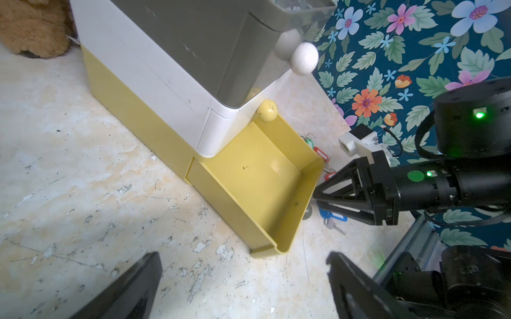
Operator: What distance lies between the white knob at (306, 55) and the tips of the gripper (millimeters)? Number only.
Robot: 176
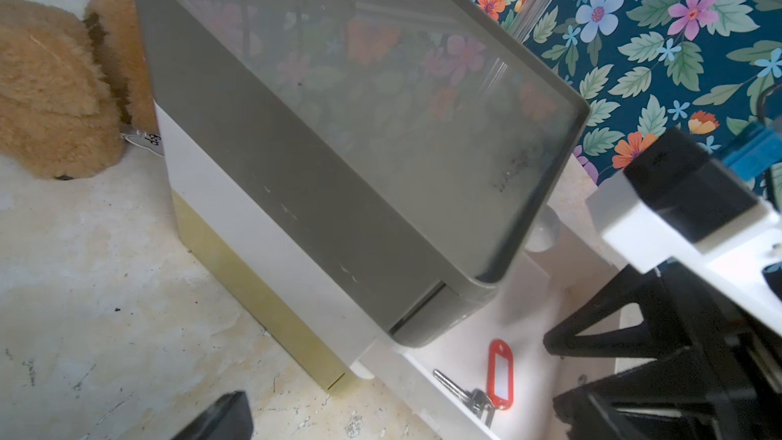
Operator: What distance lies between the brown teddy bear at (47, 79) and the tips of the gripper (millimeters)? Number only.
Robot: 288
